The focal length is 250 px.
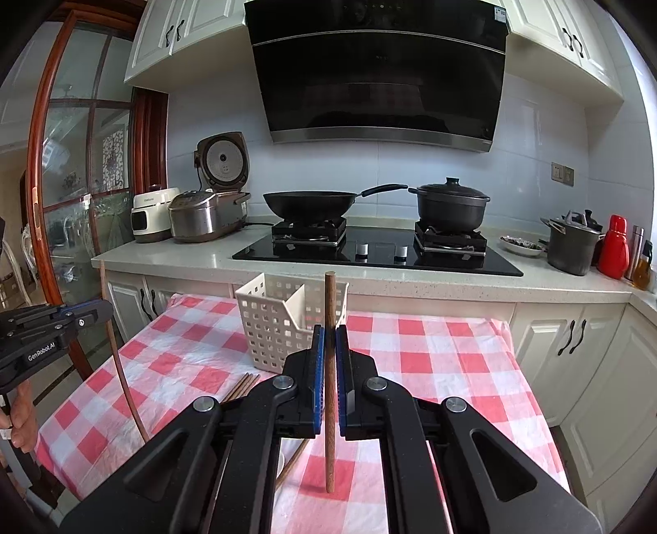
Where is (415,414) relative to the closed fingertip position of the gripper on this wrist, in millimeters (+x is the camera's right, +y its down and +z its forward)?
(24, 6, -66)

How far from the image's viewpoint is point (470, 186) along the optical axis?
0.949 m

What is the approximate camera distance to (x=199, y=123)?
1.047 meters

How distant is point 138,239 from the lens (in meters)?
0.906

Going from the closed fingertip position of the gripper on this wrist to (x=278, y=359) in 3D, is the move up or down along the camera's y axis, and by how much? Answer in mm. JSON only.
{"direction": "down", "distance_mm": 101}

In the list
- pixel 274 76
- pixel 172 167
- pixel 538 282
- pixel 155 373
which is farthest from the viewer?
pixel 172 167

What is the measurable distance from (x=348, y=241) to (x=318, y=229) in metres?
0.108

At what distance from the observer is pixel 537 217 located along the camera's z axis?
36.07 inches

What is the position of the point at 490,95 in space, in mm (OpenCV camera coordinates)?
(583, -643, 615)

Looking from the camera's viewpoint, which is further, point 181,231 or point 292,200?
point 181,231

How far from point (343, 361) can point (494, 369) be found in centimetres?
42.9

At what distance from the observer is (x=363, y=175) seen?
3.370 feet

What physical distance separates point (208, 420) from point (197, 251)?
812 mm

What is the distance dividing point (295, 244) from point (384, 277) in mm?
340

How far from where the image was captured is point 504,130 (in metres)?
0.816

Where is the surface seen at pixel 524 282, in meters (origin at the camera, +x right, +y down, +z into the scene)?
(0.483, 0.028, 0.496)

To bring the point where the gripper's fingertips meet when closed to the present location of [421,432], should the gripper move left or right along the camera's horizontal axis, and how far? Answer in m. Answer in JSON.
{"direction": "right", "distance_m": 0.024}

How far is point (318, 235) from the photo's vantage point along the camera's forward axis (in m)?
0.775

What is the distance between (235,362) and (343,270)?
0.309 m

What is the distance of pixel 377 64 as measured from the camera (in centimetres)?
64.1

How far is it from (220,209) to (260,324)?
67.1cm

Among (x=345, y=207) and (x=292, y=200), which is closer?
(x=292, y=200)

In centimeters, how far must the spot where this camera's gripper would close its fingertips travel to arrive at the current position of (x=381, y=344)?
37.0

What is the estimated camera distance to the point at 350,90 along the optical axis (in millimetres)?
741

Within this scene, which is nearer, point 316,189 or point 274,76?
point 274,76

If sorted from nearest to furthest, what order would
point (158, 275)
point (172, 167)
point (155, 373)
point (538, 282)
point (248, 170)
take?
point (155, 373)
point (538, 282)
point (158, 275)
point (248, 170)
point (172, 167)

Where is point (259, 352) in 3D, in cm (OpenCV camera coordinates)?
(-11.4, 13.0, 38.3)
